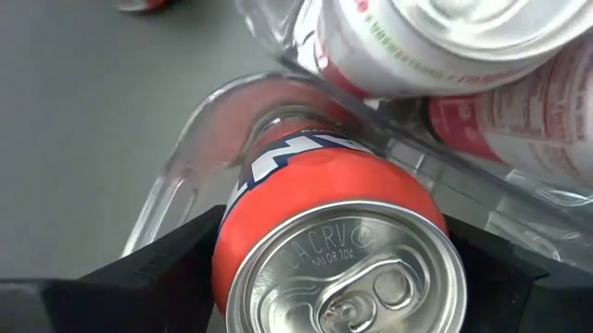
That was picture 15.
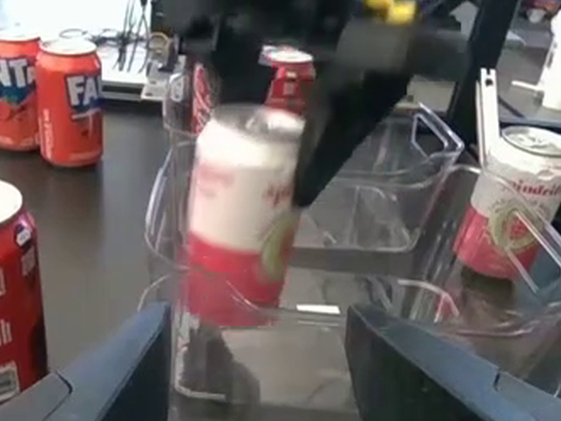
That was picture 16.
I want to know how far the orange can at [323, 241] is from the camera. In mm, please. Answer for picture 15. 67
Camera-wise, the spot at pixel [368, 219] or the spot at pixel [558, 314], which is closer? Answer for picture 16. spot at pixel [558, 314]
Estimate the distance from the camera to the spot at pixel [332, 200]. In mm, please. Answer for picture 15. 64
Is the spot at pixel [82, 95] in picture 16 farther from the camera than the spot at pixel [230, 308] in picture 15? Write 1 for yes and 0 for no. 1
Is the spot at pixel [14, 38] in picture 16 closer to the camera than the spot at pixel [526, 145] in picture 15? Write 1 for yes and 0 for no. 0
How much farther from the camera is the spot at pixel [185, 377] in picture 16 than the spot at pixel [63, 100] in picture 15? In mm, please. 121
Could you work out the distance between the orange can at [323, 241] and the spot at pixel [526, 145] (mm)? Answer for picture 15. 81
